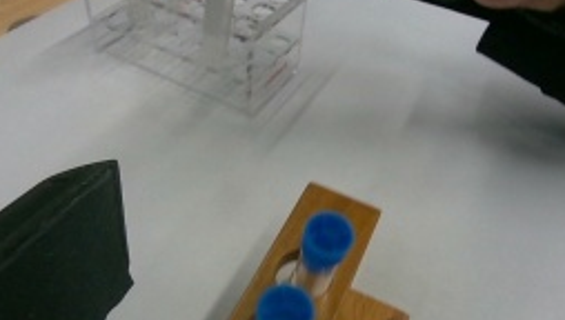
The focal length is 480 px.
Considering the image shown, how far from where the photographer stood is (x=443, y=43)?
18.80 inches

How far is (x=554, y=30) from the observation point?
302 mm

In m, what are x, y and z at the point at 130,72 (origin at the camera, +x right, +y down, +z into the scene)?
(-0.124, -0.072, 0.404)

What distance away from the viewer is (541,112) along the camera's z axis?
1.353 ft

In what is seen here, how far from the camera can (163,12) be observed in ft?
1.159

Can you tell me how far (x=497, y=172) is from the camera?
0.355m

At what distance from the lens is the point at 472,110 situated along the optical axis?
0.406 m

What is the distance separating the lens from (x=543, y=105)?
420 mm

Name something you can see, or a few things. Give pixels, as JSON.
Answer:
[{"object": "clear rack", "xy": [196, 18]}]

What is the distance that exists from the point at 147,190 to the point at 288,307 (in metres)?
0.205

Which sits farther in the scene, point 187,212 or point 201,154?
point 201,154

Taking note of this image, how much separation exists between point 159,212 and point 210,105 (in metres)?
0.109

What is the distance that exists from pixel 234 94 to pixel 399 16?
223 millimetres

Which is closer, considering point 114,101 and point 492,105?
point 114,101

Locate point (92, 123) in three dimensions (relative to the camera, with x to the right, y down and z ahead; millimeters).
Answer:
(-137, -27, 359)

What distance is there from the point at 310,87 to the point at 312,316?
29.4 cm

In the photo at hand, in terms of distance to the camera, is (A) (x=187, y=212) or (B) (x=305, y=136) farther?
(B) (x=305, y=136)

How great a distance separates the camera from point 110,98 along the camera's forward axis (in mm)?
379
